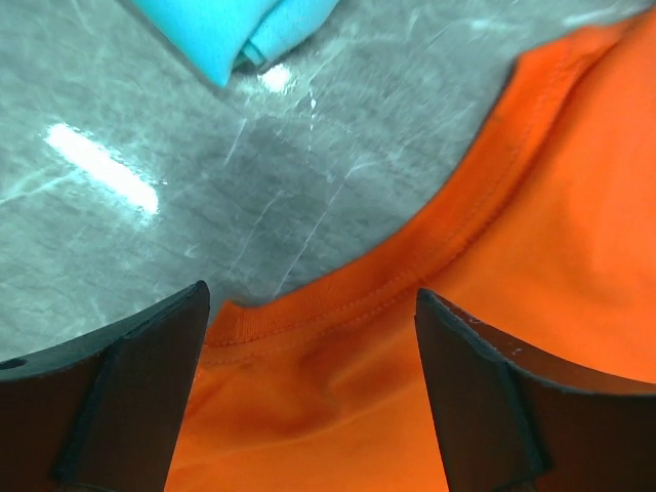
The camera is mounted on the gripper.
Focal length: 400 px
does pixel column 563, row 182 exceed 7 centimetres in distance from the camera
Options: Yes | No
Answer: Yes
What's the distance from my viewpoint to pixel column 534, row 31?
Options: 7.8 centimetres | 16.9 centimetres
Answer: 16.9 centimetres
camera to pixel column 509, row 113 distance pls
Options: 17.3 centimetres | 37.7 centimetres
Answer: 17.3 centimetres
